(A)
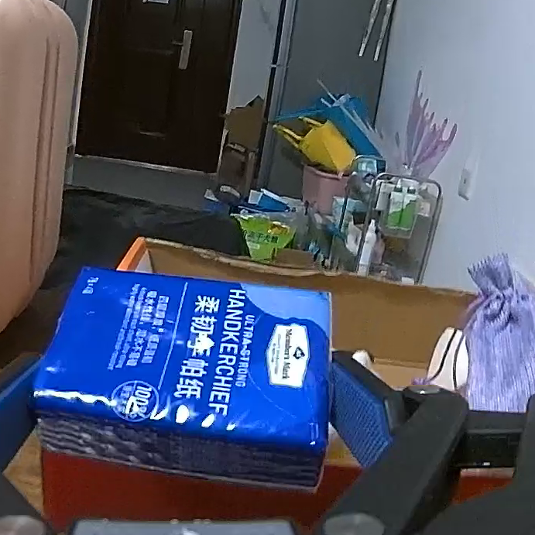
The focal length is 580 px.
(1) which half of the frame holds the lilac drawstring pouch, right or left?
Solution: right
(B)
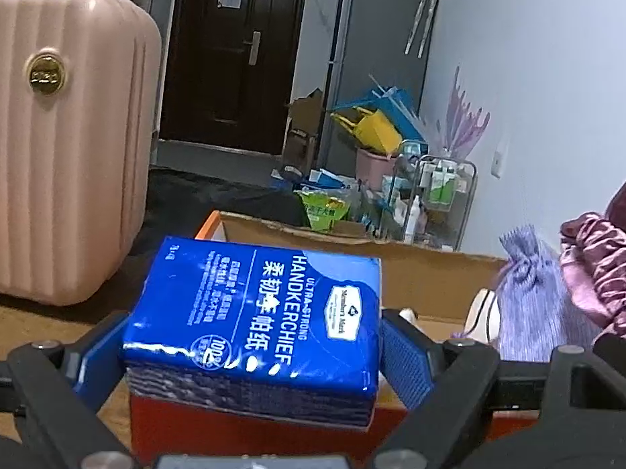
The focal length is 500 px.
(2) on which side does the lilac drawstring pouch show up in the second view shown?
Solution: right
